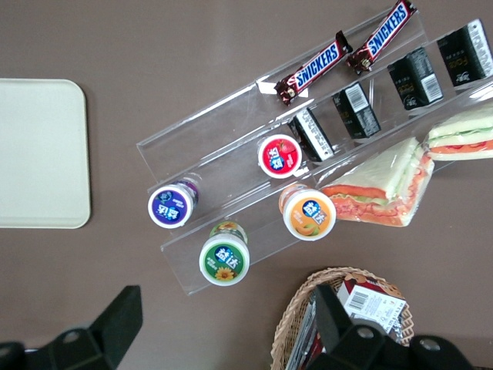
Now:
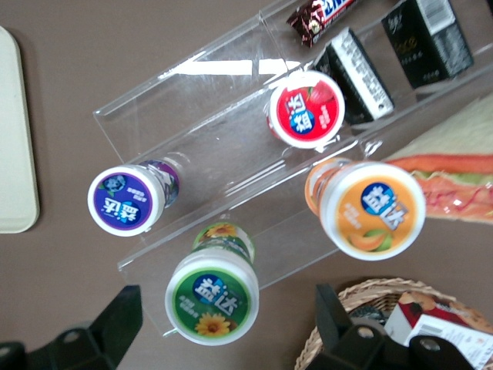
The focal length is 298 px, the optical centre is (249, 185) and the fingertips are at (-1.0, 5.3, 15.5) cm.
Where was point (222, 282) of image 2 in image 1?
[230, 250]
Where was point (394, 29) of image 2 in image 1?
[337, 104]
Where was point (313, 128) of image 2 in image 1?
[283, 167]
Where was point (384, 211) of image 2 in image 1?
[314, 215]
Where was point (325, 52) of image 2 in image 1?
[293, 119]
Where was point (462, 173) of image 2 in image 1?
[359, 196]
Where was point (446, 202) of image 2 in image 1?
[354, 211]
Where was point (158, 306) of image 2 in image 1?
[185, 274]
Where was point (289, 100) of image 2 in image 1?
[269, 150]
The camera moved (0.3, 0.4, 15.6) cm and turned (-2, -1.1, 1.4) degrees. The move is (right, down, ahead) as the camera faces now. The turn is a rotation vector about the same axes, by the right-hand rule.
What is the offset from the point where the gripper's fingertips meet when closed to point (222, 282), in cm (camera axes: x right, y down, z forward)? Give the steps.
Match in image 1: (230, 250)
Lens distortion: small
Without the rotation = (230, 250) rotated by (2, 1.1, -1.4) degrees = (237, 239)
Shift in y = 239 - 282 = -43 px
Pixels from centre = 239 - 185 = 54 px
Depth = (focal length * move down - pixels from centre * move ahead) / shift = (298 * 0.4 - 54 * 15.6) / (-43) = (119.2 - 842.4) / (-43) = -723.2 / (-43) = 16.8 cm
Right of the camera = (x - centre x) * depth / focal length = (222 - 249) * 16.8 / 298 = -1.5 cm
Down from the camera = (y - centre y) * depth / focal length = (282 - 185) * 16.8 / 298 = 5.5 cm
Offset = (right, down, depth) - fingertips = (-1.5, 5.5, 16.8) - (-1.0, 5.3, 15.5) = (-0.5, 0.2, 1.3) cm
Between the fingers? maybe
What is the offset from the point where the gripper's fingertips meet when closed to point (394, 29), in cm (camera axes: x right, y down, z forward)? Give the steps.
Match in image 1: (337, 104)
Lens distortion: small
Without the rotation = (337, 104) rotated by (2, 1.1, -1.4) degrees = (342, 90)
Shift in y = 90 - 29 = 61 px
Pixels from centre = 90 - 185 = -95 px
Depth = (focal length * move down - pixels from centre * move ahead) / shift = (298 * 0.4 - (-95) * 15.6) / 61 = (119.2 - (-1482)) / 61 = 1601.2 / 61 = 26.2 cm
Right of the camera ~ 12.8 cm
Down from the camera ~ -13.9 cm
Offset = (right, down, depth) - fingertips = (12.8, -13.9, 26.2) - (-1.0, 5.3, 15.5) = (13.8, -19.2, 10.7) cm
Between the fingers? no
